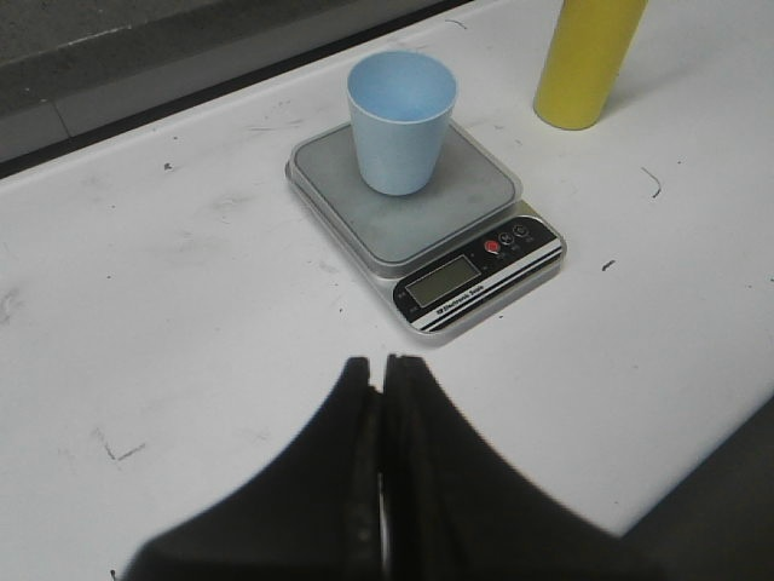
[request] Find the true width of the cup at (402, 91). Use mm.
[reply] roughly 64mm
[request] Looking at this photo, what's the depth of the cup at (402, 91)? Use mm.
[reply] Somewhere near 435mm.
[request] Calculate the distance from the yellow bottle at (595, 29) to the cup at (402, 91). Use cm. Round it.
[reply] ~17cm
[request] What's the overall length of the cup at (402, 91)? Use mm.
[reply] My estimate is 100mm.
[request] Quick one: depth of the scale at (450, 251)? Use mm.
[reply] That's 441mm.
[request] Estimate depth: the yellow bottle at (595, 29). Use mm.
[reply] It's about 474mm away.
